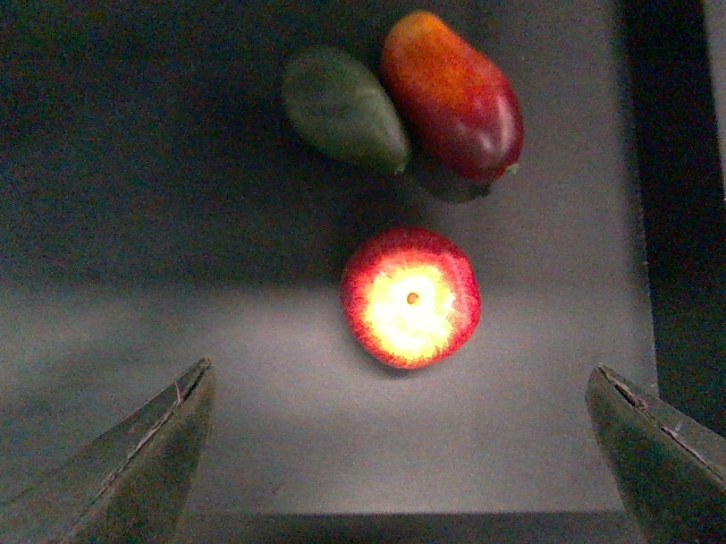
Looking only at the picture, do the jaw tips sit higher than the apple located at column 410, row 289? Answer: No.
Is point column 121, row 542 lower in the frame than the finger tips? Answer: Yes.
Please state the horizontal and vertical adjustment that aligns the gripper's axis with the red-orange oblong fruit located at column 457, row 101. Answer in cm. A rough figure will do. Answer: To line the gripper up with the red-orange oblong fruit located at column 457, row 101 in its own frame, it should move 5 cm to the right and 3 cm up.
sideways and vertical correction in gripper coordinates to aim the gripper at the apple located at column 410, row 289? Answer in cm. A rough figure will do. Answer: To line the gripper up with the apple located at column 410, row 289 in its own frame, it should move 2 cm to the right and 5 cm down.
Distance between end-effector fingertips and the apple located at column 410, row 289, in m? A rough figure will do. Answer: Roughly 0.13 m.
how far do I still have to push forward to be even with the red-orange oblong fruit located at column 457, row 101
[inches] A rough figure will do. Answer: The red-orange oblong fruit located at column 457, row 101 is 8 in ahead.
